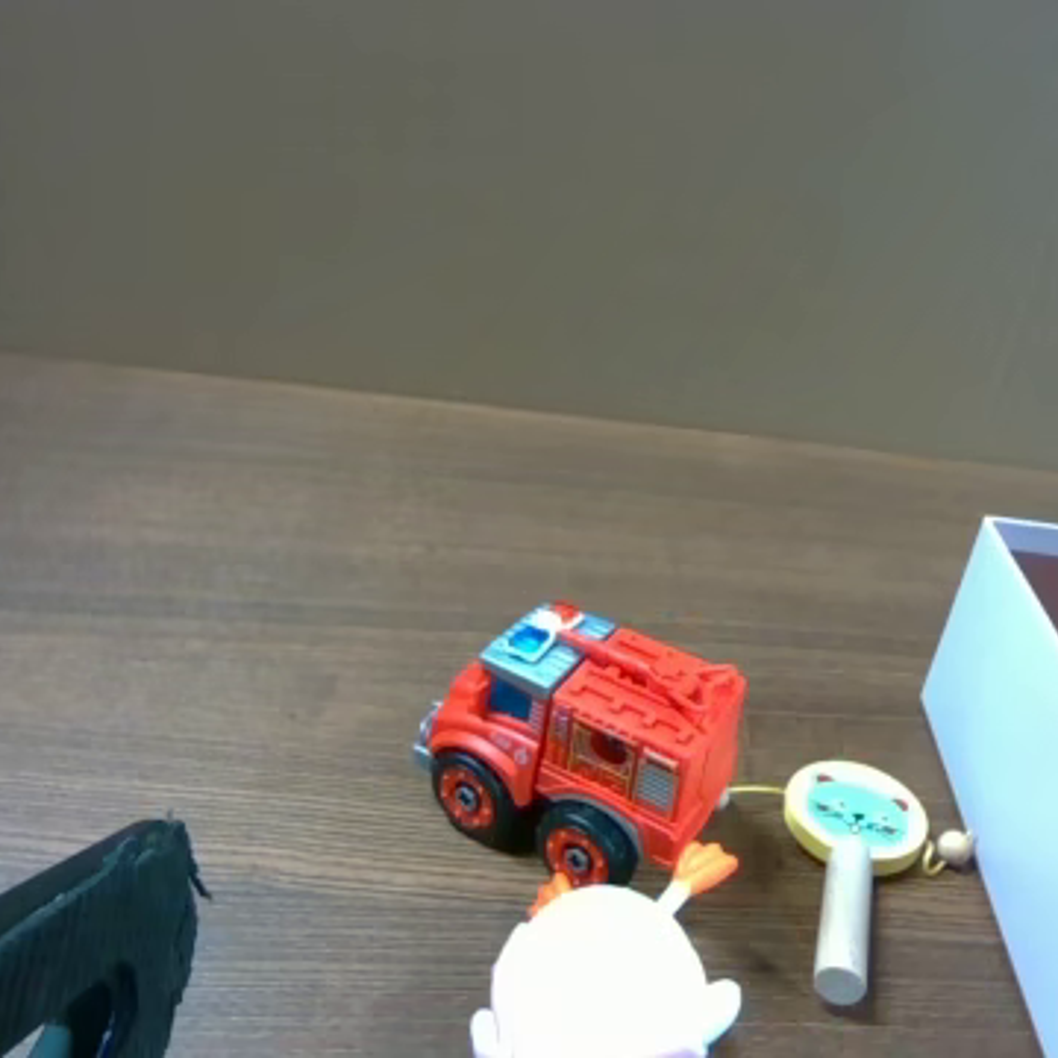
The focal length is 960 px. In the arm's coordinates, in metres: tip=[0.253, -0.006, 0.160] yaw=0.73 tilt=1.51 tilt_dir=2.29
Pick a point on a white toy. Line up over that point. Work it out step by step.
White toy: at (606, 994)
Where the gripper would land: below the image
Offset right in the image ≈ 0.008 m
Offset up in the image ≈ 0.075 m
Image right, in the arm's axes = (cos(yaw), sin(yaw)) = (cos(0.73), sin(0.73)) = (0.745, 0.667)
Image up, in the arm's axes = (-sin(yaw), cos(yaw)) = (-0.667, 0.745)
Move = offset right × image right + offset up × image up = 0.008 × (0.745, 0.667) + 0.075 × (-0.667, 0.745) = (-0.044, 0.061) m
Goal = tip + move = (0.253, -0.006) + (-0.044, 0.061) = (0.209, 0.055) m
Distance to move = √((-0.044)² + 0.061²) = 0.075 m
Lined up before moving (within 0.02 m)? 0.075 ≥ 0.02, so no
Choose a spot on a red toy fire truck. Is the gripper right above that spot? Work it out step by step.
Red toy fire truck: at (580, 733)
Where the gripper would land: below the image
Offset right in the image ≈ -0.005 m
Offset up in the image ≈ 0.152 m
Image right, in the arm's axes = (cos(yaw), sin(yaw)) = (cos(0.73), sin(0.73)) = (0.745, 0.667)
Image up, in the arm's axes = (-sin(yaw), cos(yaw)) = (-0.667, 0.745)
Move = offset right × image right + offset up × image up = -0.005 × (0.745, 0.667) + 0.152 × (-0.667, 0.745) = (-0.105, 0.110) m
Goal = tip + move = (0.253, -0.006) + (-0.105, 0.110) = (0.148, 0.104) m
Distance to move = √((-0.105)² + 0.110²) = 0.152 m
Lined up (within 0.02 m)? 0.152 ≥ 0.02, so no
